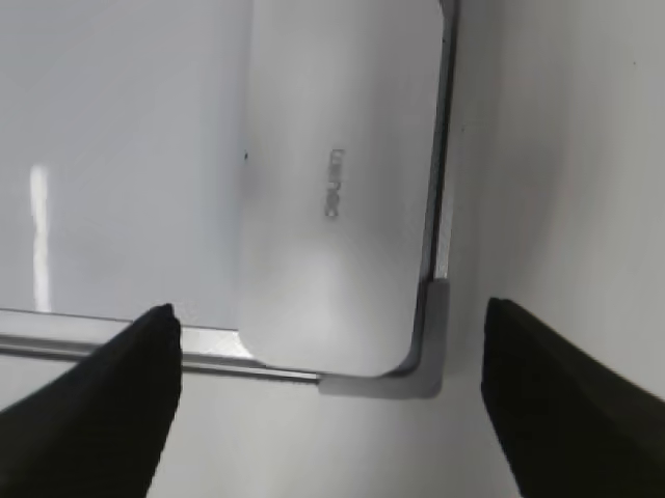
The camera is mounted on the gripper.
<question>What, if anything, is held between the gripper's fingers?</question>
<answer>Nothing</answer>
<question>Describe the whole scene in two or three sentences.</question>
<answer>A pale, rounded rectangular object with small faint markings lies over the edge of a white panel that has a metallic frame and a grey corner piece. The panel is on a light-coloured surface. Two dark, blurry gripper fingers reach in from the lower left and lower right.</answer>
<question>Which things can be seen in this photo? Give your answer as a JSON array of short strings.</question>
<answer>["pale rounded rectangular object", "white panel with a metallic frame", "grey corner piece", "light-coloured surface", "two dark gripper fingers"]</answer>
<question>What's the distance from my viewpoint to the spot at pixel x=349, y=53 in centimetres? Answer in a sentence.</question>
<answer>The spot at pixel x=349, y=53 is at a depth of 17.7 centimeters.</answer>
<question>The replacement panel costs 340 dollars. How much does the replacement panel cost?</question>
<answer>340 dollars</answer>
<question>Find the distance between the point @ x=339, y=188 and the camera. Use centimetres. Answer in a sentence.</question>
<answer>The camera is separated from the point @ x=339, y=188 by 17.9 centimeters.</answer>
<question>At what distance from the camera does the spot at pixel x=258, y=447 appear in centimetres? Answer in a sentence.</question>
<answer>The spot at pixel x=258, y=447 sits 22.5 centimeters from the camera.</answer>
